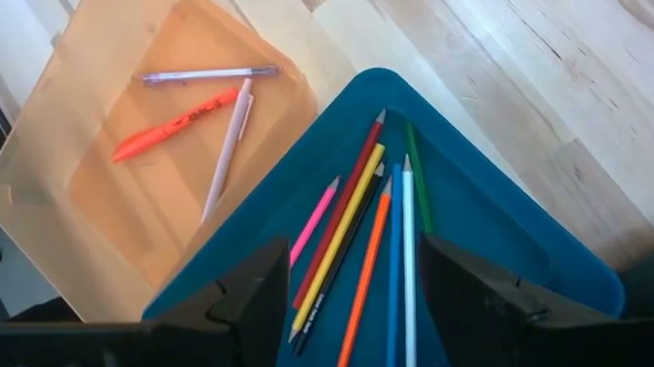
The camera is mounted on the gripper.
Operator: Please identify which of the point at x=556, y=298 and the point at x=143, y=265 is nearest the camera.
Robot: The point at x=556, y=298.
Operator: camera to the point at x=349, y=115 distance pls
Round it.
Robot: Approximately 25 centimeters.
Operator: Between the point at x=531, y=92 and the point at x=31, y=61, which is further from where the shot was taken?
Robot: The point at x=31, y=61.
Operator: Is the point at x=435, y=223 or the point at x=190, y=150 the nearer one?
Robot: The point at x=435, y=223.
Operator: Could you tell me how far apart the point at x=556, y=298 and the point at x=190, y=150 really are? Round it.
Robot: Approximately 30 centimeters.
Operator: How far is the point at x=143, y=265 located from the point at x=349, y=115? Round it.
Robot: Approximately 24 centimeters.
